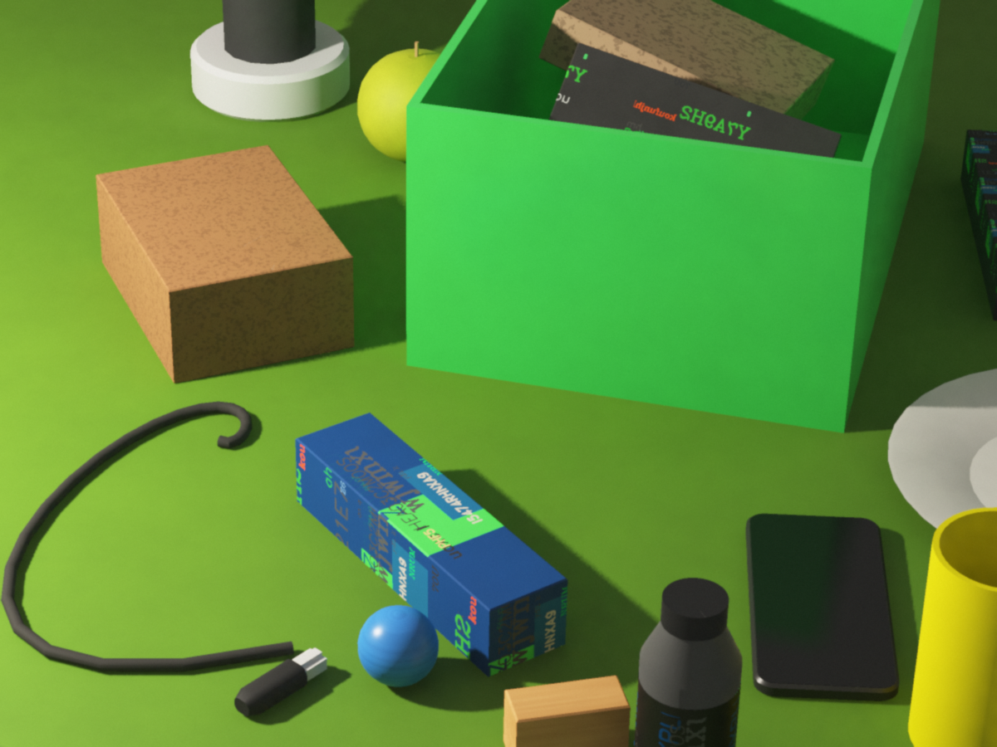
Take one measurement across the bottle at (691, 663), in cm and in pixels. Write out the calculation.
Physical size ≈ 4.6 cm
Opposite edges: (640, 660), (741, 666)
Size in pixels = sqrt((741 - 640)^2 + (666 - 660)^2) = 101 px
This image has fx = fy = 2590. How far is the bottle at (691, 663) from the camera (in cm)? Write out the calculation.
Depth = focal length * physical size / size in pixels = 2590 * 4.6 / 101 = 118.0 cm
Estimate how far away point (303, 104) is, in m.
1.797
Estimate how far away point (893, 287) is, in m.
1.622
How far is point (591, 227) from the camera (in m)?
1.453
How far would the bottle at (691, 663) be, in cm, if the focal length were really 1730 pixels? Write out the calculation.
Depth = focal length * physical size / size in pixels = 1730 * 4.6 / 101 = 78.8 cm
